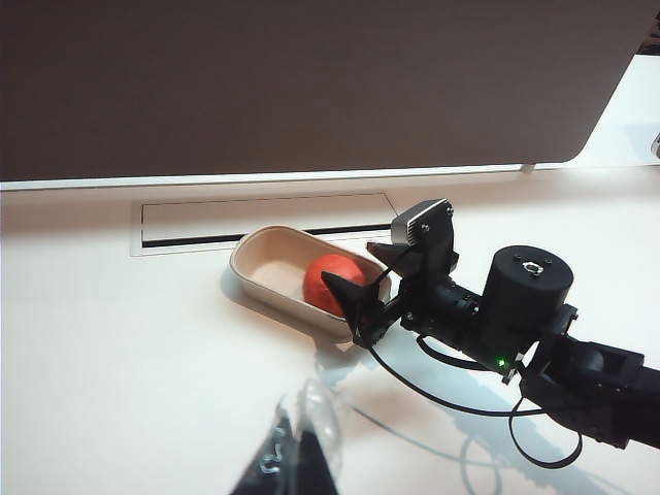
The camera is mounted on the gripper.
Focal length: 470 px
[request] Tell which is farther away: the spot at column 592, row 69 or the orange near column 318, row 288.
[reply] the spot at column 592, row 69
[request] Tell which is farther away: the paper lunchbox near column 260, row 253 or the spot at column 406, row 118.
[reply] the spot at column 406, row 118
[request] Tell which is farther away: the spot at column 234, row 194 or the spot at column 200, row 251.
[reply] the spot at column 234, row 194
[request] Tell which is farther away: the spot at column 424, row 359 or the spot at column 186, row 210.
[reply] the spot at column 186, row 210
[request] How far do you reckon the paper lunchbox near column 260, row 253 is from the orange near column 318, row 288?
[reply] about 0.109 m
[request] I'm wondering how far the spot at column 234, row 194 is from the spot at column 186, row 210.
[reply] about 0.081 m
